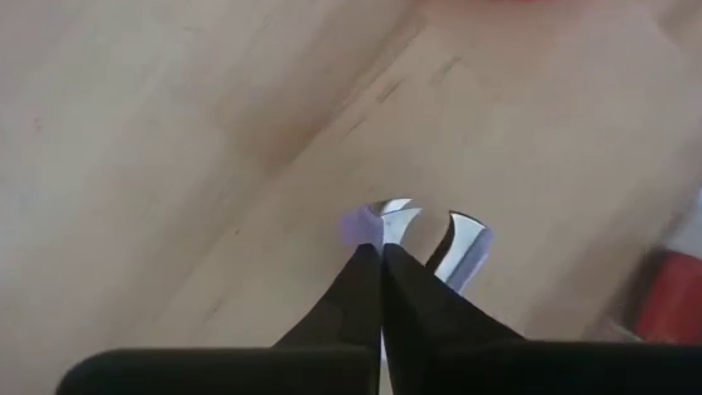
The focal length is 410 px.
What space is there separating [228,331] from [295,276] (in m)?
0.03

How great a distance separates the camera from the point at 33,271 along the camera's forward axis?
0.12 metres

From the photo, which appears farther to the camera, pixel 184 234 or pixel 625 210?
pixel 625 210

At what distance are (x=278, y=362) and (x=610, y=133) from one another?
6.61 inches

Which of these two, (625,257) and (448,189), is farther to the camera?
(625,257)

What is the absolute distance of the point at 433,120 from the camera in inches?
5.61

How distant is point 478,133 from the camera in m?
0.15

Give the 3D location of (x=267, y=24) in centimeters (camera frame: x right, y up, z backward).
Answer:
(-2.6, 5.4, -12.6)

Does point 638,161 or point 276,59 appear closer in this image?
point 276,59

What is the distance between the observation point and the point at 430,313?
0.07 meters

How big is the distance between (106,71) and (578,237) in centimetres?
17.7

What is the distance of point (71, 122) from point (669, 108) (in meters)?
0.21

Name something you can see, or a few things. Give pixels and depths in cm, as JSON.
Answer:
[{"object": "small lilac-and-metal staple remover", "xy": [395, 225], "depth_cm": 13.6}]

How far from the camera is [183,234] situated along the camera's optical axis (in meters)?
0.13

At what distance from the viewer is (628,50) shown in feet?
0.51

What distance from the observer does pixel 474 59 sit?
14.2 cm

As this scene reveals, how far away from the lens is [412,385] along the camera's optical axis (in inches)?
2.88

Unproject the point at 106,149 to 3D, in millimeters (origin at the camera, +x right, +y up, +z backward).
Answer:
(-75, 15, -122)
